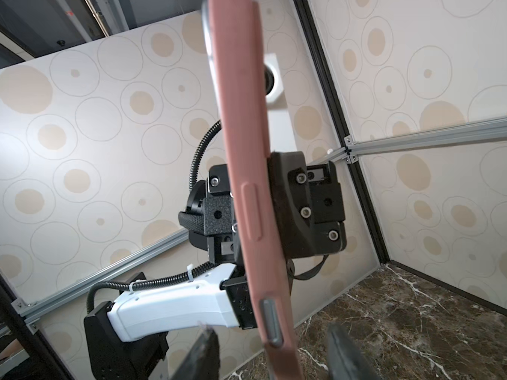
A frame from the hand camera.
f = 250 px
Tell me the sideways offset of the phone case at (248, 167) relative to the end effector. Give it in cm. Return JSON. Positive means right.

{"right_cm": -0.7}

In the wrist camera's image, what's the vertical gap between the phone case at (248, 167) and the gripper's pointing direction? Give it in cm. Return JSON. Use signs: + is up.

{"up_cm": 6.3}

